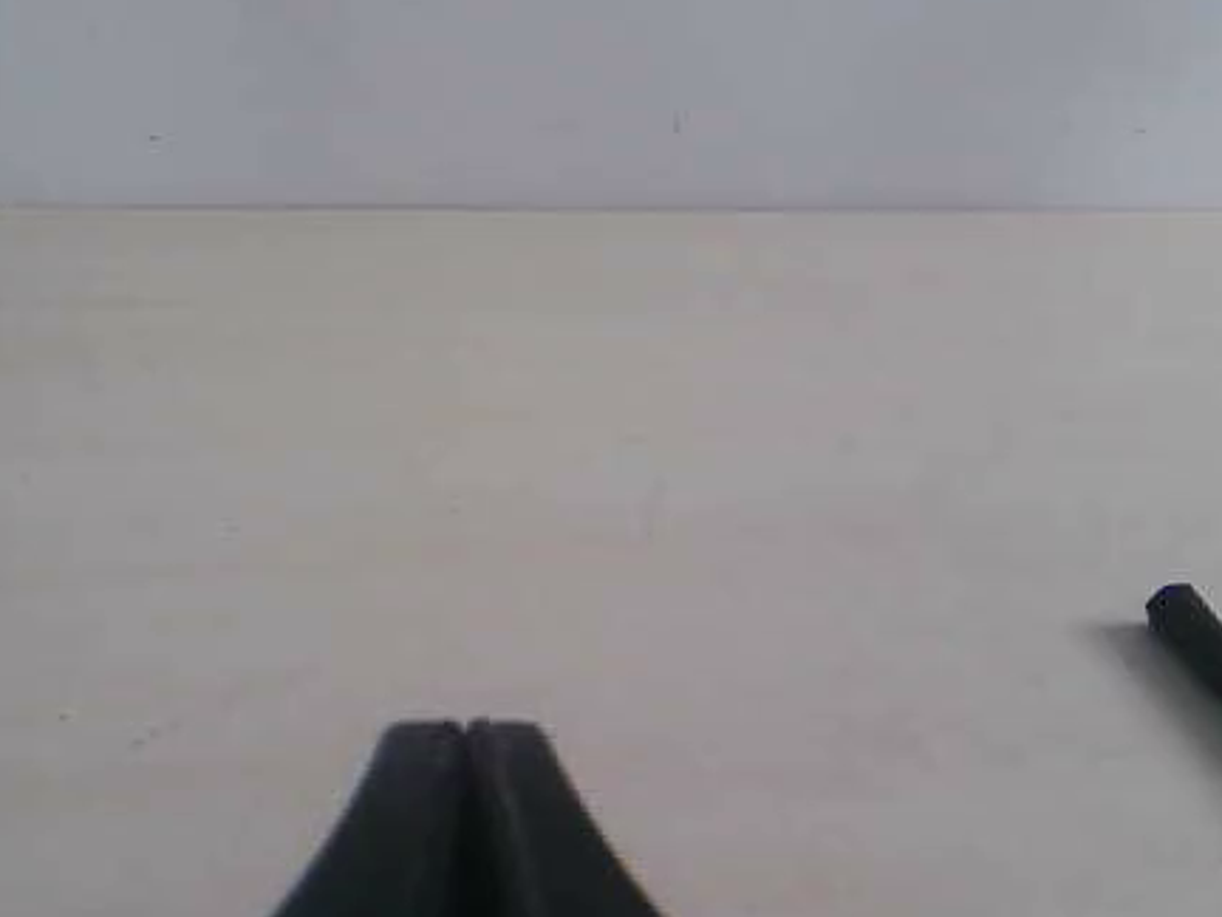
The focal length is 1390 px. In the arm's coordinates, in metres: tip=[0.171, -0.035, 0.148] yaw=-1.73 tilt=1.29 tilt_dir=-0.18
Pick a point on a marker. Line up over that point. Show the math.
Marker: at (1186, 624)
Spot straight below the gripper: below the image
Error right in the image ≈ 0.226 m
Error up in the image ≈ 0.228 m
Image right, in the arm's axes = (cos(yaw), sin(yaw)) = (cos(-1.73), sin(-1.73)) = (-0.159, -0.987)
Image up, in the arm's axes = (-sin(yaw), cos(yaw)) = (0.987, -0.159)
Move = error right × image right + error up × image up = 0.226 × (-0.159, -0.987) + 0.228 × (0.987, -0.159) = (0.189, -0.259) m
New position = tip + move = (0.171, -0.035) + (0.189, -0.259) = (0.360, -0.294) m
Distance to move = √(0.189² + (-0.259)²) = 0.321 m
Lined up to begin with (within 0.02 m)? 0.321 ≥ 0.02, so no
